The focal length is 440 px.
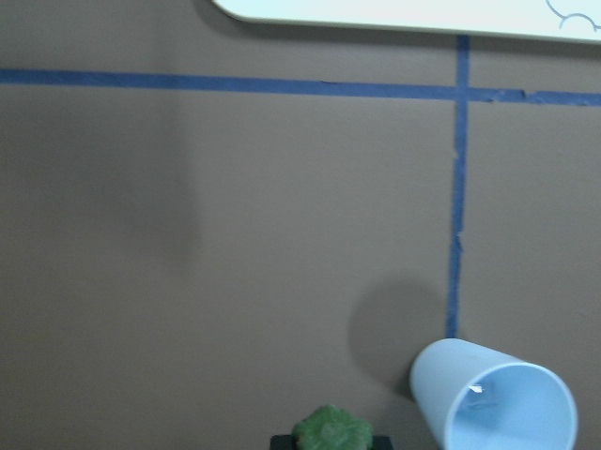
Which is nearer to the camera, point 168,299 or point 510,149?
point 168,299

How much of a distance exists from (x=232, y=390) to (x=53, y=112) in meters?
0.220

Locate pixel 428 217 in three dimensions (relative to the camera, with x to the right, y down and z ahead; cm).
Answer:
(9.2, -0.8, 31.6)

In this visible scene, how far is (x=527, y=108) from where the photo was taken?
322mm

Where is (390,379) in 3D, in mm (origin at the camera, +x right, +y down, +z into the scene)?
(65, 110, 317)

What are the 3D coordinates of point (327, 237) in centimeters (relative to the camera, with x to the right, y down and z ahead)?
(1.9, 0.7, 30.7)

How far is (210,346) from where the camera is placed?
0.300 metres

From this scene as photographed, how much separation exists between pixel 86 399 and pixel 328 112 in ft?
0.834

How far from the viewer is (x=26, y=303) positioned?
0.285 meters

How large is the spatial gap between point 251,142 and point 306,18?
91 mm

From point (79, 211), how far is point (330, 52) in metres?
0.200

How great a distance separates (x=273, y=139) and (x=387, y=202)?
0.092 m

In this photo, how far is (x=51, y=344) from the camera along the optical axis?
0.943ft

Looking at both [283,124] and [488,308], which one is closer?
[283,124]

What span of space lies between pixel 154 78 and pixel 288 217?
12.8cm

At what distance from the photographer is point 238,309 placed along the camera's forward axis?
11.88 inches

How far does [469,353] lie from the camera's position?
272 millimetres

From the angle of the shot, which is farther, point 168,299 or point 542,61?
point 542,61

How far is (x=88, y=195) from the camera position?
28.7cm

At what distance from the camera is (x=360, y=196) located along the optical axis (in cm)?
30.9

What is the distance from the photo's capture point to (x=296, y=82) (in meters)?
0.300
